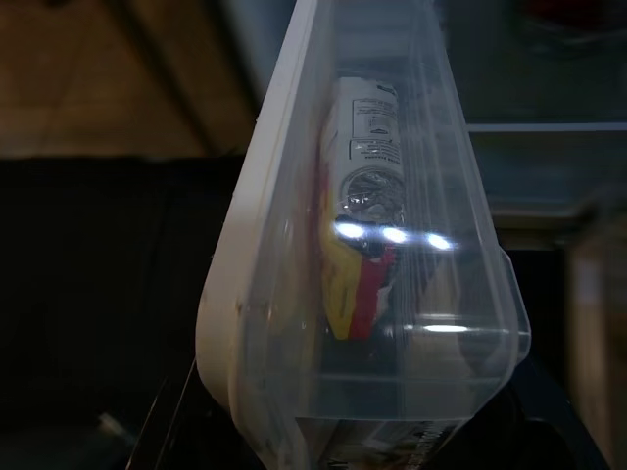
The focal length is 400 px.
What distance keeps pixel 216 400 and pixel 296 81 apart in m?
0.079

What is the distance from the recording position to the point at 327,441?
3.11 inches

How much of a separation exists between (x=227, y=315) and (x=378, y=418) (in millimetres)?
35

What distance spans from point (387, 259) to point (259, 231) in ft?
0.136

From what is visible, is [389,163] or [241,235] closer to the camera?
[241,235]

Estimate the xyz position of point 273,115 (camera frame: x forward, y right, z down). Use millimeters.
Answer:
(92, -9, -27)

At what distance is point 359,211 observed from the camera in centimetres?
10.6

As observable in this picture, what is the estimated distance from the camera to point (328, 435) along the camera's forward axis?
0.257ft

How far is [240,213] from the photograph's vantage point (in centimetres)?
7.0

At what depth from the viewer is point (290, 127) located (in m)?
0.091

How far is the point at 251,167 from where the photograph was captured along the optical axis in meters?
0.078

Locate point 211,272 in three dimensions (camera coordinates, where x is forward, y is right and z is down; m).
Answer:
(0.064, -0.017, 0.007)

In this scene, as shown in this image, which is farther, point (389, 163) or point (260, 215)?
point (389, 163)

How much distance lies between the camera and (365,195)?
0.362 ft

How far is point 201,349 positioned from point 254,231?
2.1 cm

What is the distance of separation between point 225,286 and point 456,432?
4.9cm

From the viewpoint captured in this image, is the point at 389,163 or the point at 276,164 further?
the point at 389,163

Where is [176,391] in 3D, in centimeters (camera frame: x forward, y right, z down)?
(6.7, -2.3, 2.8)

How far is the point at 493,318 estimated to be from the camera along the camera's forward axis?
8.1cm

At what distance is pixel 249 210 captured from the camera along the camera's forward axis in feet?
0.231

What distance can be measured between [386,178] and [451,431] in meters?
0.068
